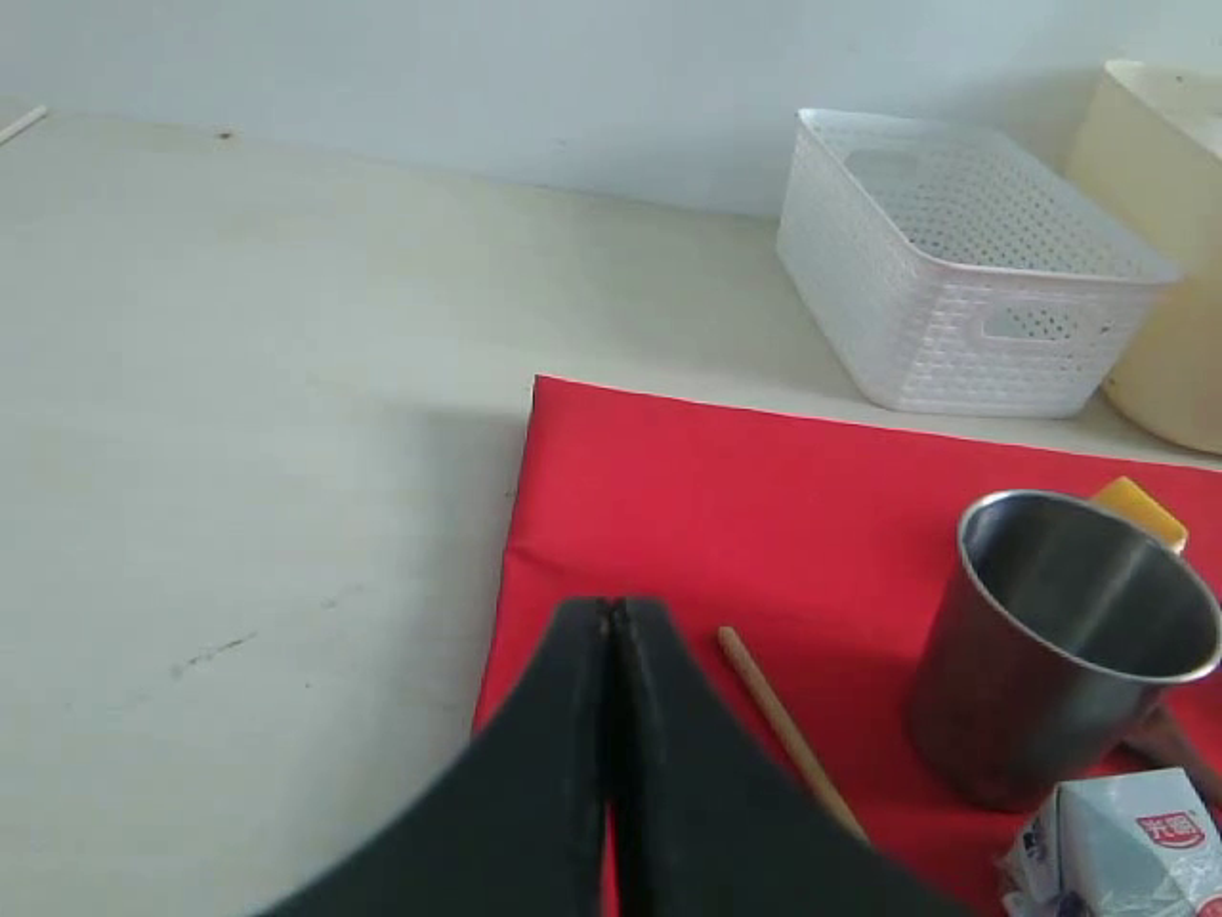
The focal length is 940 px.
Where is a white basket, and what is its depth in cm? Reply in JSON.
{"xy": [969, 287], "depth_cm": 44.2}
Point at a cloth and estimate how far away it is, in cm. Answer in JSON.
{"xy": [791, 530], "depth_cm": 38.9}
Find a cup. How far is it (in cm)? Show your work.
Position in the image: (1072, 616)
Opposite edges: (908, 730), (1154, 539)
Apparent span = √((1154 − 908)² + (730 − 539)²) = 311 px
Actual span ≈ 10.0 cm
Depth = focal length × actual span / apparent span = 940 × 10.0 / 311 = 30.2 cm
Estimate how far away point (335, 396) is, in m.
0.44
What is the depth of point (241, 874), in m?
0.26
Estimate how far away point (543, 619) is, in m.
0.33
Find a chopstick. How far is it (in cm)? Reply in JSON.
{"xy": [736, 650], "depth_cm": 33.6}
